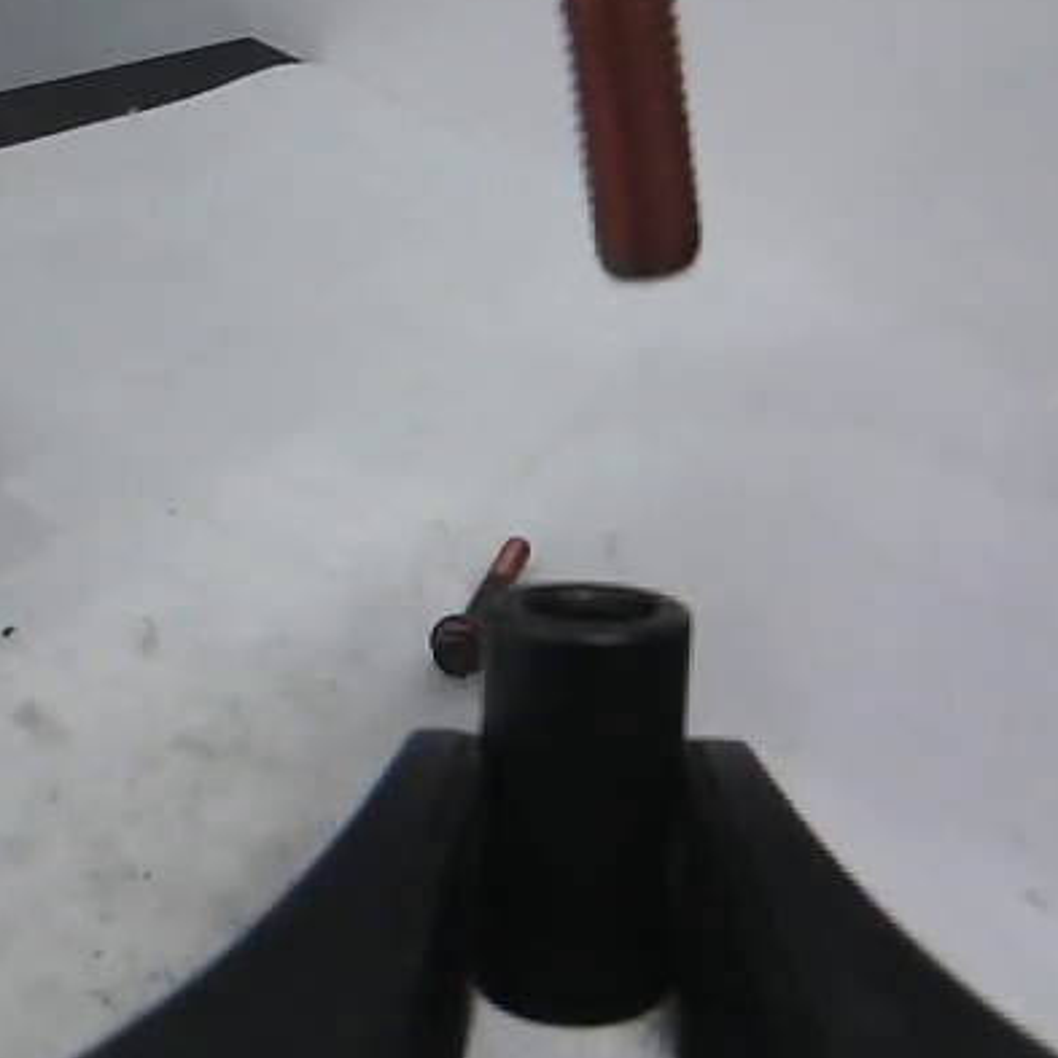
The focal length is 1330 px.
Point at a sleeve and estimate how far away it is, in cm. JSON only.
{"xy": [582, 703], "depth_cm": 10.7}
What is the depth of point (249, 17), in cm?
81.7
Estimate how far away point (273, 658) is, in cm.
39.0
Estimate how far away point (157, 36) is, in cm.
85.6
